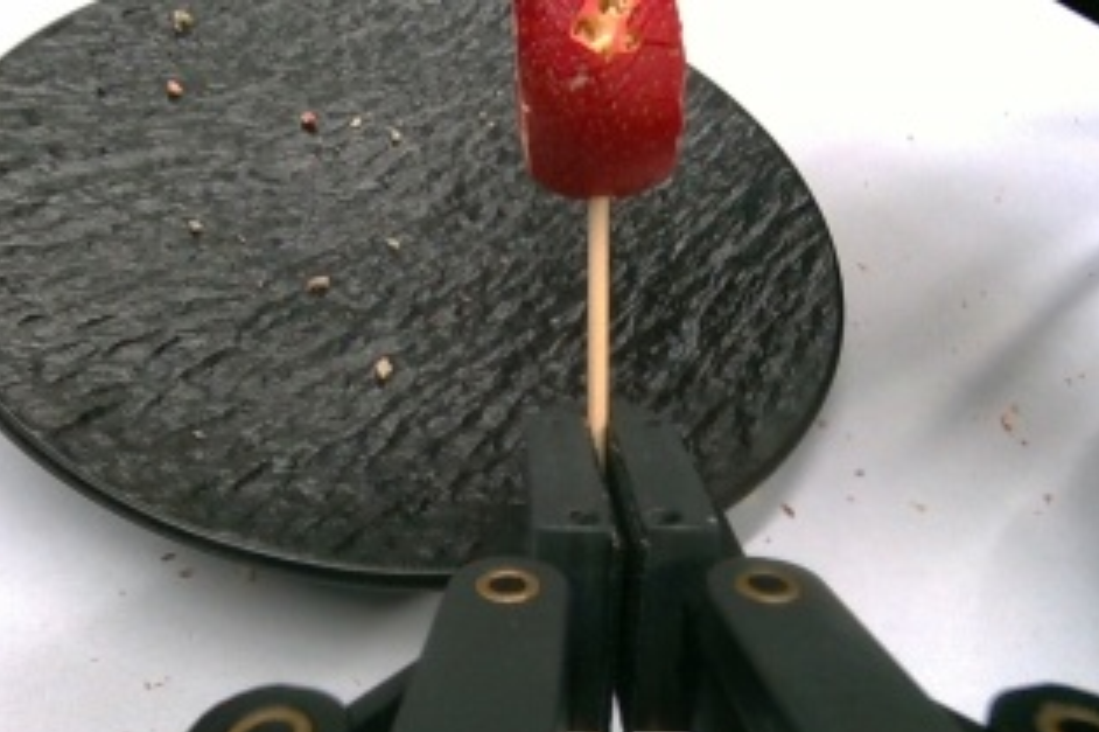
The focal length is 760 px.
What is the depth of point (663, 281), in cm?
19.1
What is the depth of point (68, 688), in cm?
12.4
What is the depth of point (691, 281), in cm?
19.1
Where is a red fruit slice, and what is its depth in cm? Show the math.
Pixel: (600, 47)
Edges: (519, 99), (680, 99)
Span in the image = 680 - 519 = 161 px
Real span: about 1.8 cm
Distance from the camera = focal length * real span / span in the image = 760 * 1.8 / 161 = 8.5 cm
